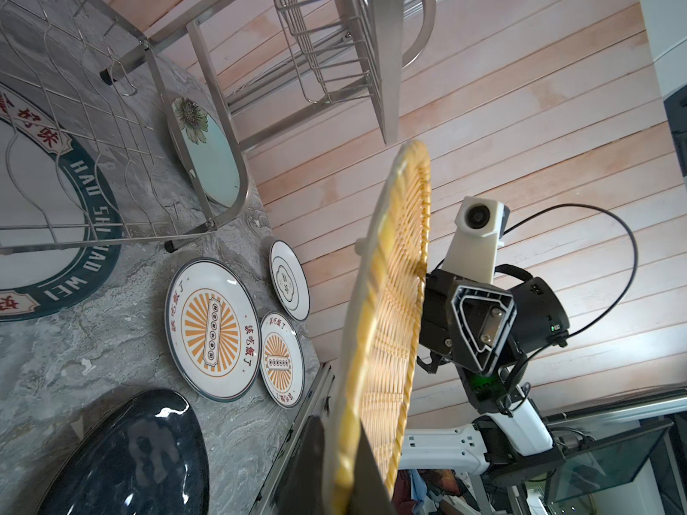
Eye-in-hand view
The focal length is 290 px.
Query: What distance is the spot at pixel (69,104) from the camera at?
Result: Roughly 12.9 in.
Query: Am I right that the spot at pixel (293,377) is closer to the camera than the spot at pixel (557,309), or not? Write 1 for yes and 0 for no.
Result: 0
Query: Work out how far the spot at pixel (369,466) is from the camera's viewpoint.
Result: Roughly 2.7 in.
Query: distance camera the spot at pixel (238,286)
Result: Roughly 19.6 in.
